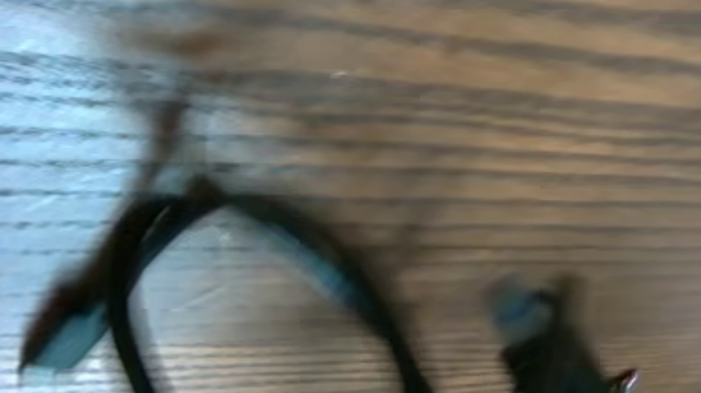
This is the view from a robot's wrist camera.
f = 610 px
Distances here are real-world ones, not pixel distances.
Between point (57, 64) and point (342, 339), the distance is 10.5 cm.
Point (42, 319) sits 14.0 cm from the camera.
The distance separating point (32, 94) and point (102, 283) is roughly 4.8 cm.
